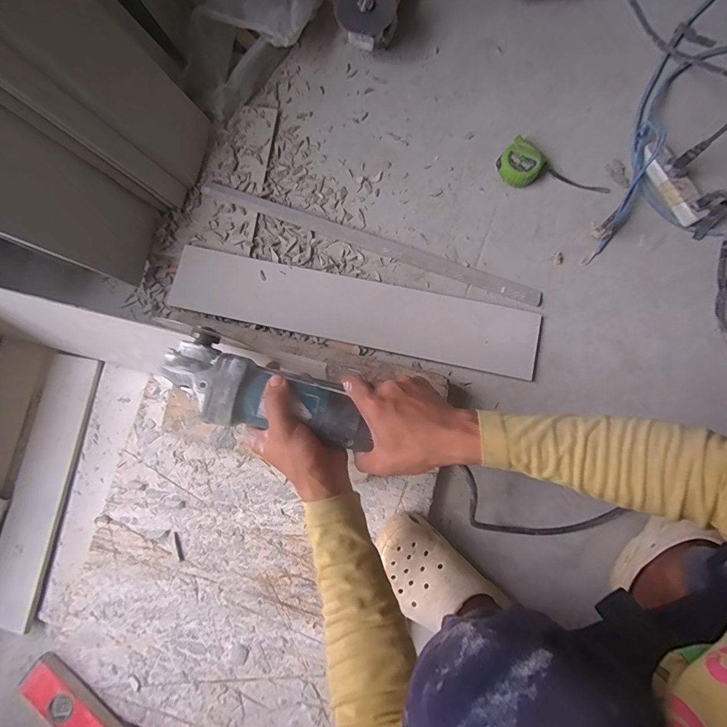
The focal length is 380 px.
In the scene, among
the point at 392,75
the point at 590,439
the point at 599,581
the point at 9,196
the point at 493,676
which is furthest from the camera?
the point at 392,75

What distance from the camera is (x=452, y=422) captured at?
1.170 feet

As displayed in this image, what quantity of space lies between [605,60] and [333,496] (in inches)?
34.21

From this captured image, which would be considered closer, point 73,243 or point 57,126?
point 57,126

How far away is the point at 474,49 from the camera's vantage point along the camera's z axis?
2.259 feet

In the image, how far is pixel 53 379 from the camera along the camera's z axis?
2.116ft

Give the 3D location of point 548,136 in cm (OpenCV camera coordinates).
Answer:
(32.3, -39.6, 67.0)

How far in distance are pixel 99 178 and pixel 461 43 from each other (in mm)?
657

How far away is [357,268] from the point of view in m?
0.640

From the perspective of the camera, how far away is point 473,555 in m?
0.561

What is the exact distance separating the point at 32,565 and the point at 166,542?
0.727 ft

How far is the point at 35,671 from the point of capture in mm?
527

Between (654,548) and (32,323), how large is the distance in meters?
0.929

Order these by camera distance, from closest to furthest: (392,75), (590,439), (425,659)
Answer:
(425,659), (590,439), (392,75)

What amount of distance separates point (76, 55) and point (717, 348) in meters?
0.989

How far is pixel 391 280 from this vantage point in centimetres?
63.3

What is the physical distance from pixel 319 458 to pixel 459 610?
0.286 m

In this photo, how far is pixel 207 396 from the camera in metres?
0.363

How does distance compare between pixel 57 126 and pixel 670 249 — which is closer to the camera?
pixel 57 126

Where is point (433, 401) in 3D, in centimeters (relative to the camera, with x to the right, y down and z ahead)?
(6.8, 3.7, 37.4)

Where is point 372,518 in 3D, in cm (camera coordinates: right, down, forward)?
(1.3, 22.7, 56.1)

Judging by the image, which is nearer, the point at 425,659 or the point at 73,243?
the point at 425,659

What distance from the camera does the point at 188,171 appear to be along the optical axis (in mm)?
661
